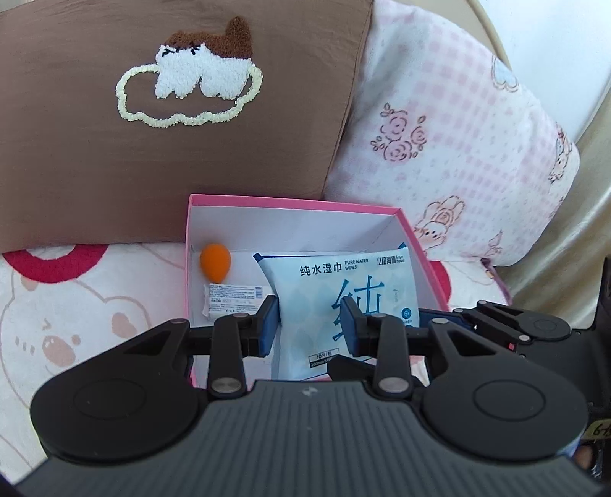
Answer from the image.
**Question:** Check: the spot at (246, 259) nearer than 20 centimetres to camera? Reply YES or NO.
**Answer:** NO

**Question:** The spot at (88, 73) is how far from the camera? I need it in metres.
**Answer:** 0.20 metres

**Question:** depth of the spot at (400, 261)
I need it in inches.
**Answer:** 7 inches

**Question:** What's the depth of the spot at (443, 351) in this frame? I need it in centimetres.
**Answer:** 7 centimetres

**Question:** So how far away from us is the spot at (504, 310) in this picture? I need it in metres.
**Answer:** 0.17 metres

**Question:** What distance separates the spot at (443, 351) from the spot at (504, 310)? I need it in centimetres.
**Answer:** 15 centimetres

